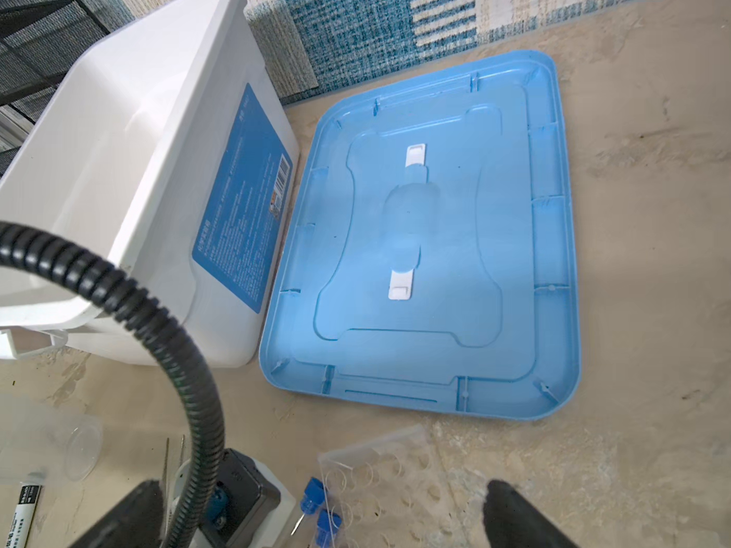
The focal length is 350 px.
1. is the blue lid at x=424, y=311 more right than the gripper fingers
yes
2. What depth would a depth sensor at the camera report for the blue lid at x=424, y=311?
roughly 11.3 in
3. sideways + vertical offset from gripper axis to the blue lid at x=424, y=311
right by 3.3 in, down by 1.8 in
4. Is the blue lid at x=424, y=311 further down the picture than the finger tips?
no
